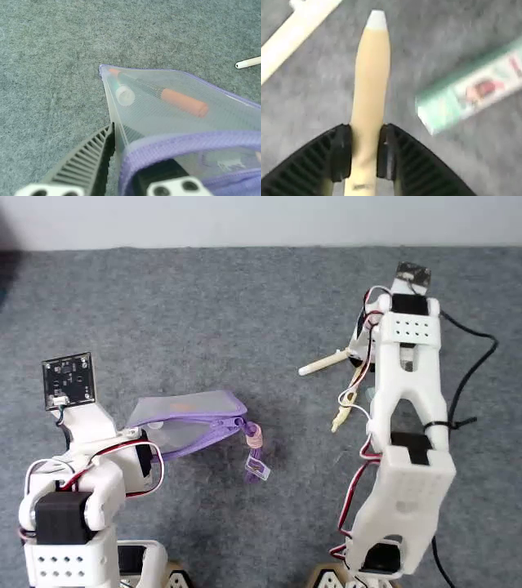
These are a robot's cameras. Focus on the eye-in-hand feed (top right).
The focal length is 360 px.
range the green eraser at (x=483, y=87) to the cream pen at (x=370, y=73): 6.8 centimeters
the cream pen at (x=370, y=73) depth (from camera): 12.1 centimeters
the green eraser at (x=483, y=87) observed depth: 16.7 centimeters
